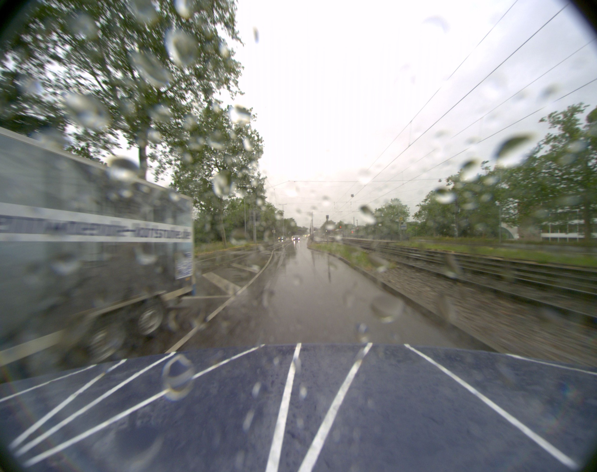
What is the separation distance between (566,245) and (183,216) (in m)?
35.1

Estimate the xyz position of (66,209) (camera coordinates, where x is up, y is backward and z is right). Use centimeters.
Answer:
(33, -244, -271)

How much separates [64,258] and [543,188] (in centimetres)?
3708

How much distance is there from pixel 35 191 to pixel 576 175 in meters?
34.0

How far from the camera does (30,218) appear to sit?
213 centimetres

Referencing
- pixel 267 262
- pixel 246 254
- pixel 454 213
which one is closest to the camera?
pixel 267 262

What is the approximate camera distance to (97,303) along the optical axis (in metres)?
2.74

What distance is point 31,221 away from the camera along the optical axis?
214cm

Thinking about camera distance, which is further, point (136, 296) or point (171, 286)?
point (171, 286)

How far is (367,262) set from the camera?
381 inches

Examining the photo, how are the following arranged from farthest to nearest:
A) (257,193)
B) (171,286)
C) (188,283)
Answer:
(257,193) → (188,283) → (171,286)

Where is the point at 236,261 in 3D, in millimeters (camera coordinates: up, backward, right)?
(-1623, -14908, -4460)

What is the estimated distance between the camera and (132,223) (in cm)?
330

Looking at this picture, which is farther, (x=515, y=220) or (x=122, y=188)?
(x=515, y=220)

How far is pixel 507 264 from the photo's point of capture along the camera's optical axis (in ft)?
30.2

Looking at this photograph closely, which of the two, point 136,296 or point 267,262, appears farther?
point 267,262

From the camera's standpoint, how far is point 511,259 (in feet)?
33.8

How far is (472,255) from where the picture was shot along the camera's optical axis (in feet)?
41.8

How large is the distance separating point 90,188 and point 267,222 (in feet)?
250

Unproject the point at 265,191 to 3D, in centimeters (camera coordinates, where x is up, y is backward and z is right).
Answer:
(571, -2575, -416)

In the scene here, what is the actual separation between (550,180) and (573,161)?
2.29 m

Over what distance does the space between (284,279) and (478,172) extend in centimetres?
3797

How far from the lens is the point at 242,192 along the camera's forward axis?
2536cm
